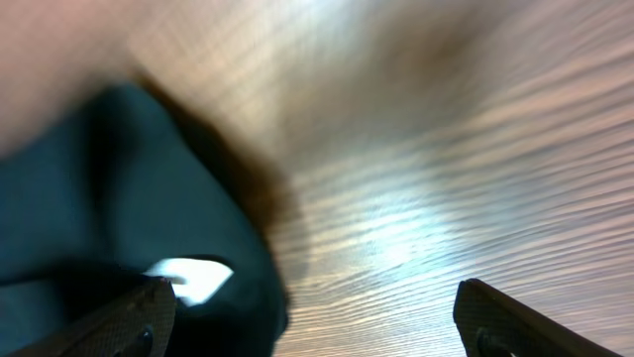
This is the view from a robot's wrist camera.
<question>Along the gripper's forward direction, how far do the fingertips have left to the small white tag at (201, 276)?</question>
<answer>8.8 centimeters forward.</answer>
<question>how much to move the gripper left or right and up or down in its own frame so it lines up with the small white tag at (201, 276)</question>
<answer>It's 7.2 centimeters left and 7.2 centimeters down.</answer>
